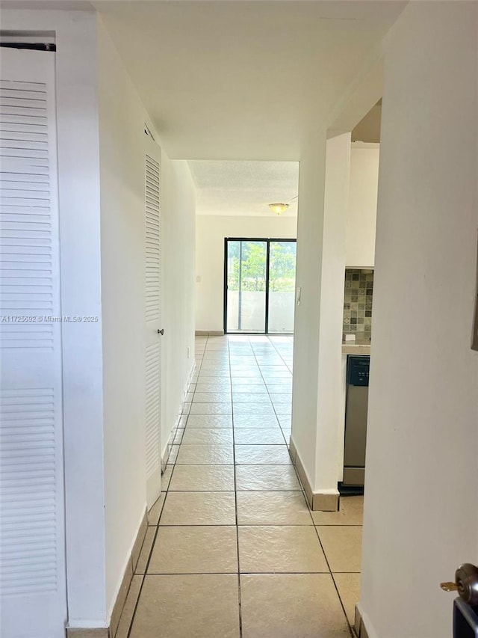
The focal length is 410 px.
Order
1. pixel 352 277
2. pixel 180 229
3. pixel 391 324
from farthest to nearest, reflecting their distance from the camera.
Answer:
pixel 180 229, pixel 352 277, pixel 391 324

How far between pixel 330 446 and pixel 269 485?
0.57 metres

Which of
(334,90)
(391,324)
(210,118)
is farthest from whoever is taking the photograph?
(210,118)

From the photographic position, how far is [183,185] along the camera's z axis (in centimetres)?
390

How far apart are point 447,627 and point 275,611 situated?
35.8 inches

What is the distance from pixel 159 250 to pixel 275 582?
1800mm

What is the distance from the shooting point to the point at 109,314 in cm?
144

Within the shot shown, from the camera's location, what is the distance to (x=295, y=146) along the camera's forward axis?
8.63 feet

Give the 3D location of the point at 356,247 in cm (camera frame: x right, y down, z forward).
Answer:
(73, -44, 252)

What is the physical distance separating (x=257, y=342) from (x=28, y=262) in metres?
6.72

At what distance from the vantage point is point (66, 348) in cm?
134

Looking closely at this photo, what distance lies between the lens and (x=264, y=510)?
2.35 metres

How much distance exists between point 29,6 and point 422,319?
1454mm

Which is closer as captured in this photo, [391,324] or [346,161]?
[391,324]

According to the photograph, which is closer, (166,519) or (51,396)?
(51,396)

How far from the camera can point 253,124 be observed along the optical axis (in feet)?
7.26

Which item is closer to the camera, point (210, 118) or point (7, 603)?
point (7, 603)

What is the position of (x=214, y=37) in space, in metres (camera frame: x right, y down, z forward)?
(-0.08, -0.93, 1.35)

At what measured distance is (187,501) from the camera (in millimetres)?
2430

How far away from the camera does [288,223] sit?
8375 mm

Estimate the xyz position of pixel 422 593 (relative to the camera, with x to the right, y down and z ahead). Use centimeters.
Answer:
(47, 70, 105)

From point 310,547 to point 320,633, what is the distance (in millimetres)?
510

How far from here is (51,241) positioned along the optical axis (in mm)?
1310
